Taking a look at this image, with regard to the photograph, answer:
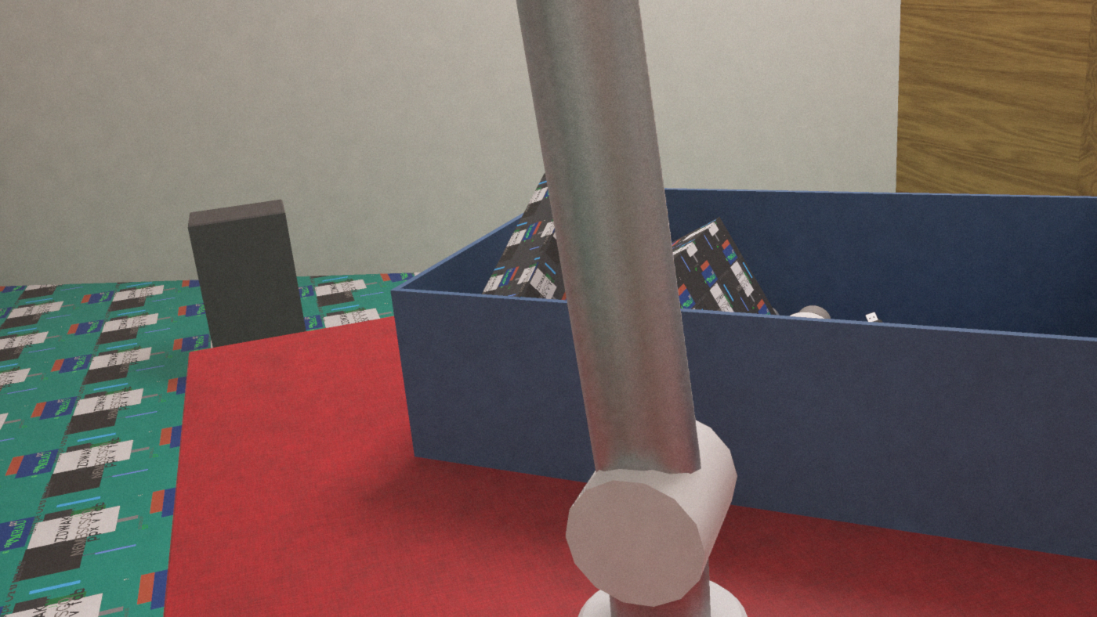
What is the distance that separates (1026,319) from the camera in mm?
1097

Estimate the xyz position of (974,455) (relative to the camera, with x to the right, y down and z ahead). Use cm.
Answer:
(31.4, 10.8, 76.5)

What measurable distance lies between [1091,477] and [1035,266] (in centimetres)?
39.7

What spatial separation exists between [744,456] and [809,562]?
0.338 feet

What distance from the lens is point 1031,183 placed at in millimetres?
2082

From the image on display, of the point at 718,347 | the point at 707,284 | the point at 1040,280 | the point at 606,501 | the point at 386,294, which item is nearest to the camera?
the point at 606,501

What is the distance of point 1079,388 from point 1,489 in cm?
261.1

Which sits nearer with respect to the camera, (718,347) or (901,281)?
(718,347)

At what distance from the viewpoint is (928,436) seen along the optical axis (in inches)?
30.50

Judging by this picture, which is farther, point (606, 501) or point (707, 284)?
point (707, 284)

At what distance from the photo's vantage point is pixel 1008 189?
2149 millimetres

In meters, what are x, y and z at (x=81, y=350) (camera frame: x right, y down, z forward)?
(-1.604, 0.144, 3.559)

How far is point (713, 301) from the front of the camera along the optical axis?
3.200ft

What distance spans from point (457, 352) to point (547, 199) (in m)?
0.170

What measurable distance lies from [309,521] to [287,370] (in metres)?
0.373

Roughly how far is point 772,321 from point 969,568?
0.229 metres

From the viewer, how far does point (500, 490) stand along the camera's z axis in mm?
925

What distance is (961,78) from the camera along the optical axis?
223.0cm

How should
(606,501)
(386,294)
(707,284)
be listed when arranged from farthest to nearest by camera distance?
(386,294)
(707,284)
(606,501)

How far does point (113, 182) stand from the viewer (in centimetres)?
416.7

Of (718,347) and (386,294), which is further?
(386,294)

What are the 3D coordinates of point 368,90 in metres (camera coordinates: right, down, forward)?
(-0.670, -0.813, 3.863)

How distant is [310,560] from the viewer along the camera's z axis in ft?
2.767
